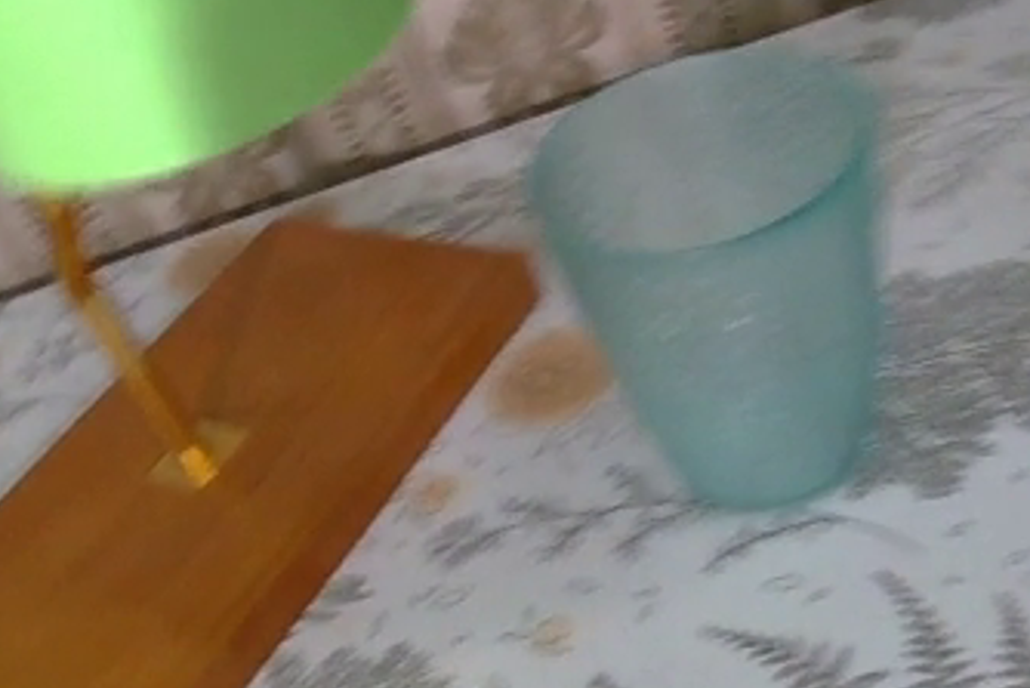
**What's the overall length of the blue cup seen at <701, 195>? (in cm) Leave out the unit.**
11.0

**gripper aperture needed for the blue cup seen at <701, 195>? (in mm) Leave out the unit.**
68

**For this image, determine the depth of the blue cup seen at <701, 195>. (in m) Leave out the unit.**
0.298

